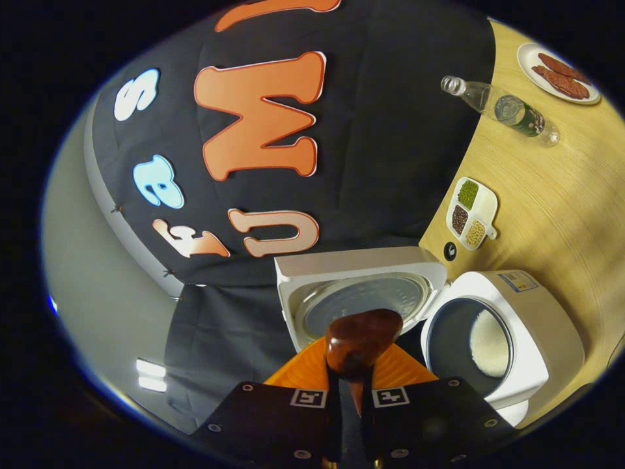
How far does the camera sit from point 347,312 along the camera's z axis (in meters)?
0.274

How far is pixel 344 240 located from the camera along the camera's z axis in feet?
2.351

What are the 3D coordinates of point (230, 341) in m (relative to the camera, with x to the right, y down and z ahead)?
(-0.507, 0.688, 0.999)

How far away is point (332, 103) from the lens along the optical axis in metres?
0.362

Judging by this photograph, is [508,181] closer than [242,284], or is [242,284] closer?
[508,181]

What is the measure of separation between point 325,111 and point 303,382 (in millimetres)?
489

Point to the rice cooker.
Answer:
[508, 339]

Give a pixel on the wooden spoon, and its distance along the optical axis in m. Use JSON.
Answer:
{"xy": [361, 335], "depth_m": 0.081}

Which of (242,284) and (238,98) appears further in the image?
(242,284)

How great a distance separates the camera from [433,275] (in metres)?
0.229

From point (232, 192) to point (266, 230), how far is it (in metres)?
0.185

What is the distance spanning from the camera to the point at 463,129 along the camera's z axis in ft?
1.149

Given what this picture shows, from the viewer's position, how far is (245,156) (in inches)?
18.77

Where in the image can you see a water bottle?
(501, 111)

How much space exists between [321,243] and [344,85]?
21.84 inches

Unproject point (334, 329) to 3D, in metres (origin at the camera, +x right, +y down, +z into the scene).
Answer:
(0.009, 0.050, 0.088)

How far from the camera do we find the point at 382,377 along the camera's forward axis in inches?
2.96

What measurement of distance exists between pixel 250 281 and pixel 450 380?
87.2 cm

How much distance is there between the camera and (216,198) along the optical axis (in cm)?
57.9

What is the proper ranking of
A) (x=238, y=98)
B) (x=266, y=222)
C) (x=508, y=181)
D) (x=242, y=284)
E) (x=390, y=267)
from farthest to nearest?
(x=242, y=284) → (x=266, y=222) → (x=238, y=98) → (x=508, y=181) → (x=390, y=267)

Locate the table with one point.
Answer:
[566,208]
